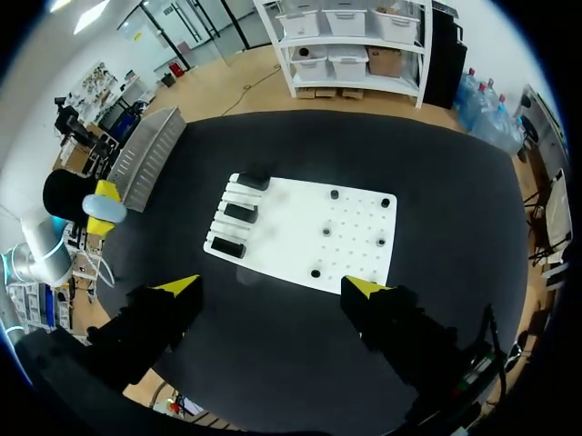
Checking pixel [406, 247] against pixel [290, 118], the one with less depth is pixel [406, 247].
Measured from the camera, pixel [285, 92] sits behind pixel [324, 93] by 0.216 metres.
The distance from the camera to pixel [201, 91] comes out to 2.178 metres.
